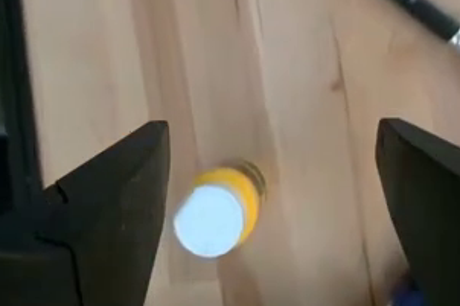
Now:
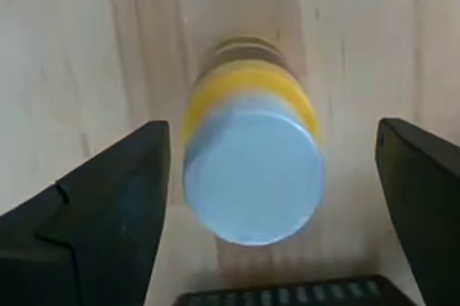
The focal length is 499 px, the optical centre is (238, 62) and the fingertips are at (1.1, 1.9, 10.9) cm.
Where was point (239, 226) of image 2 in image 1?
[206, 249]
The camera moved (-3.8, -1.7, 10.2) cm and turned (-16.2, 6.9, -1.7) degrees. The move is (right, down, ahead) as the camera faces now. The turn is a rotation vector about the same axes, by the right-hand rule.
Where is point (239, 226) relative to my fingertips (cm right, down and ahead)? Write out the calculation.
Match in image 1: (206, 249)
Lens distortion: small
Corrected for the turn = (206, 249) rotated by (16.2, -6.9, 1.7) degrees = (145, 100)
Parallax in y = 100 - 226 = -126 px
Pixels from centre = 100 - 62 = 38 px
Depth = (focal length * move down - pixels from centre * move ahead) / parallax = (499 * (-1.7) - 38 * 10.2) / (-126) = (-848.3 - 387.6) / (-126) = -1235.9 / (-126) = 9.8 cm
Right of the camera = (x - centre x) * depth / focal length = (239 - 238) * 9.8 / 499 = 0.0 cm
Down from the camera = (y - centre y) * depth / focal length = (226 - 62) * 9.8 / 499 = 3.2 cm
Offset = (right, down, depth) - fingertips = (0.0, 3.2, 9.8) - (1.1, 1.9, 10.9) = (-1.1, 1.3, -1.1) cm
Between the fingers? yes
